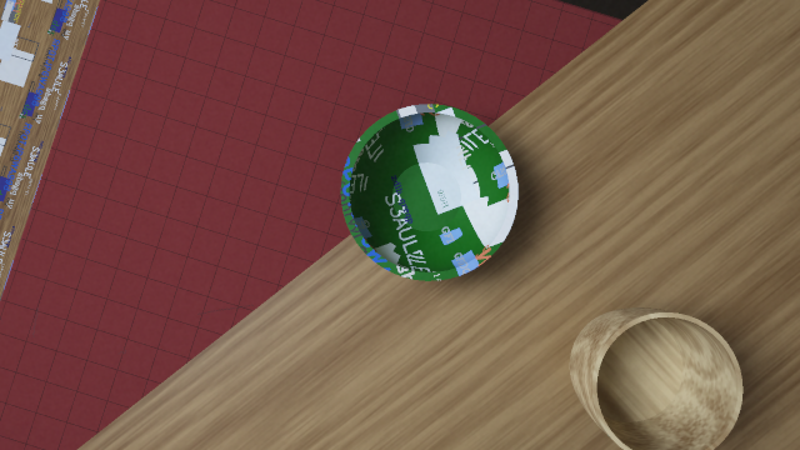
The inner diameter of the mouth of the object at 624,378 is 7.3 centimeters.
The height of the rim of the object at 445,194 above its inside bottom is 3.2 centimeters.
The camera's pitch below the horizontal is 88 deg.
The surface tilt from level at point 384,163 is 47 deg.
